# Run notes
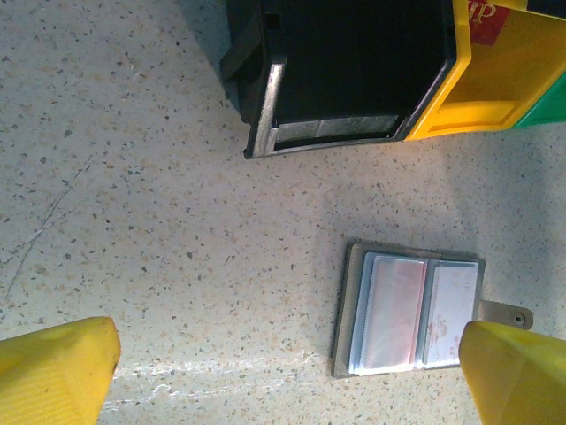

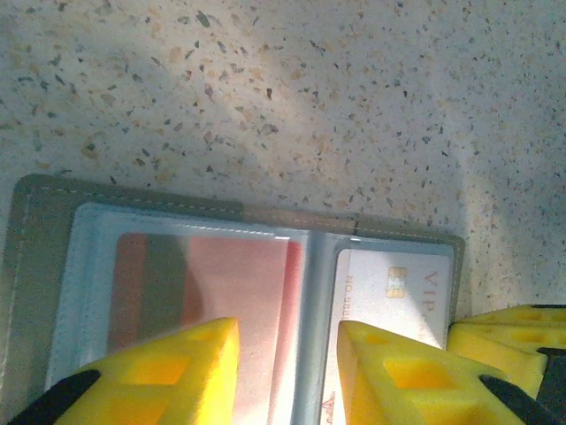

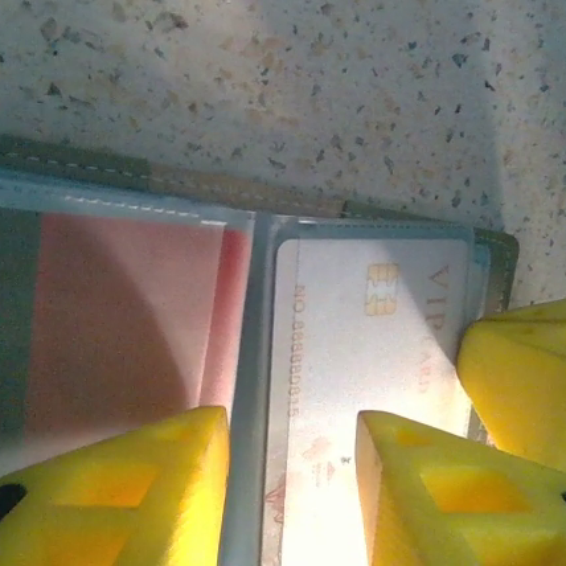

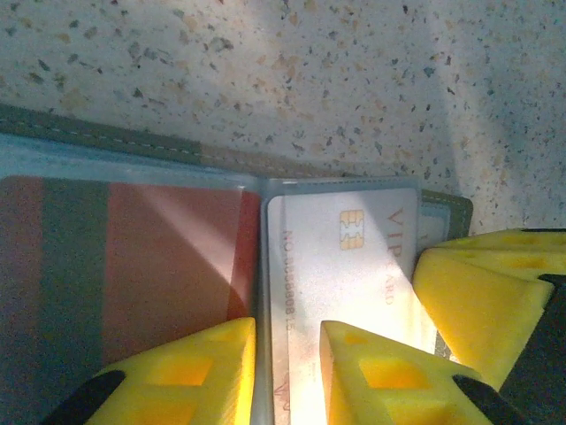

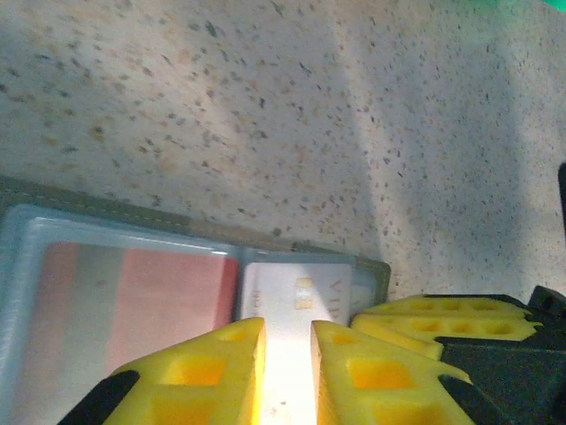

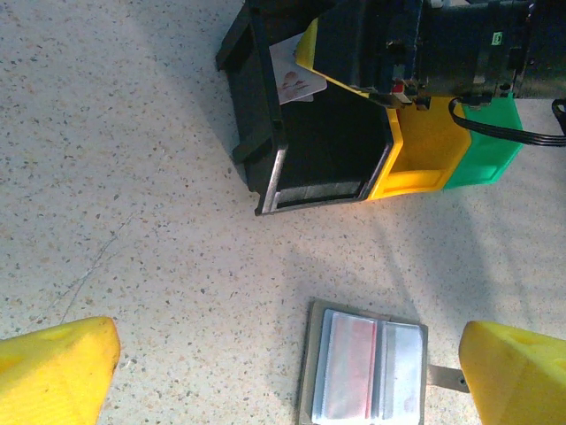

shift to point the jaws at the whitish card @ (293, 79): Right 3 millimeters, up 40 millimeters
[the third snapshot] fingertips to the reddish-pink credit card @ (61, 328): 44 millimeters
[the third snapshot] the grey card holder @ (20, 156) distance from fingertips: 68 millimeters
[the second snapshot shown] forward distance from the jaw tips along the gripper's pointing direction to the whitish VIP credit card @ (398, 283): 38 millimeters
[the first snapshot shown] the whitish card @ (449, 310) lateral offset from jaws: Right 143 millimeters
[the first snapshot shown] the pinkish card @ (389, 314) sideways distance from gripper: Right 81 millimeters
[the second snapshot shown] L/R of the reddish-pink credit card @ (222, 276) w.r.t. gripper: Left
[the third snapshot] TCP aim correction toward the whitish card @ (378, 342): Right 19 millimeters, up 1 millimeter
